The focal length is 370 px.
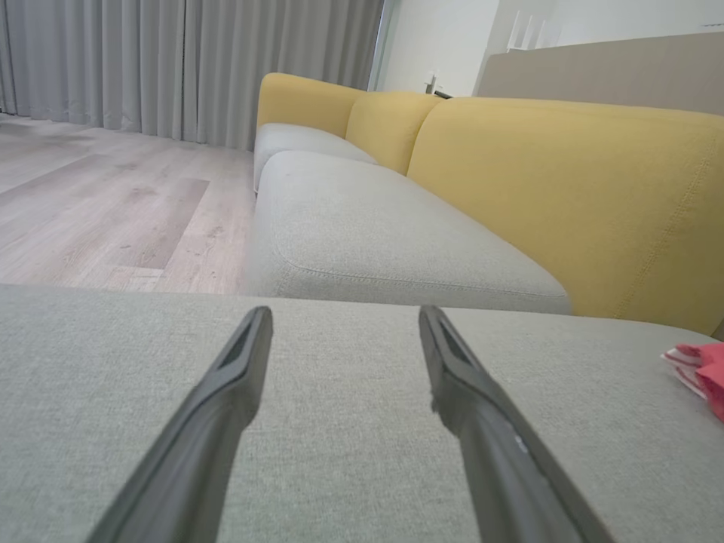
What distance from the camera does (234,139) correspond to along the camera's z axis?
10.827ft

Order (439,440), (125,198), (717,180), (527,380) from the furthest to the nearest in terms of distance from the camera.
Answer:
(125,198), (717,180), (527,380), (439,440)

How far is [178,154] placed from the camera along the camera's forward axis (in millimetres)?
2591

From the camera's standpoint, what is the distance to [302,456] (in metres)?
0.183

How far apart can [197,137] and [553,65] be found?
2875 millimetres

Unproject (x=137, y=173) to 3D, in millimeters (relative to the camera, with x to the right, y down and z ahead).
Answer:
(-1236, -545, 1972)

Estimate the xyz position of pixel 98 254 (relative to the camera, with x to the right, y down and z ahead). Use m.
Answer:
(-0.802, -0.053, 1.070)

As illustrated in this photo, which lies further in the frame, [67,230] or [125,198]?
[125,198]

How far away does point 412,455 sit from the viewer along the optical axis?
0.199 meters

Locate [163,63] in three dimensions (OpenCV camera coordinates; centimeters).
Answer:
(-160.9, -168.8, 292.1)

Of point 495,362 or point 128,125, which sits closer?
point 495,362

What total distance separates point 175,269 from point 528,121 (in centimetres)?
107.2

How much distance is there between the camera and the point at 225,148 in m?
3.227

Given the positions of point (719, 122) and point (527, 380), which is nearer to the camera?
point (527, 380)

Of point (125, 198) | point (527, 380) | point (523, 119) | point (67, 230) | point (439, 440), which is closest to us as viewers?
point (439, 440)

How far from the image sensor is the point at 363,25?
3220mm

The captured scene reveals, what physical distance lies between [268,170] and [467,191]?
0.623 metres

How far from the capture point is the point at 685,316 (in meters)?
0.690

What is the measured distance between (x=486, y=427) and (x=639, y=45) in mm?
1346

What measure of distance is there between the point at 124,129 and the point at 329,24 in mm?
1952

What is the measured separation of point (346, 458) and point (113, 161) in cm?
247.7

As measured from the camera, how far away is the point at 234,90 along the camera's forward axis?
10.305 feet

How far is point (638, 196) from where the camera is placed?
25.96 inches
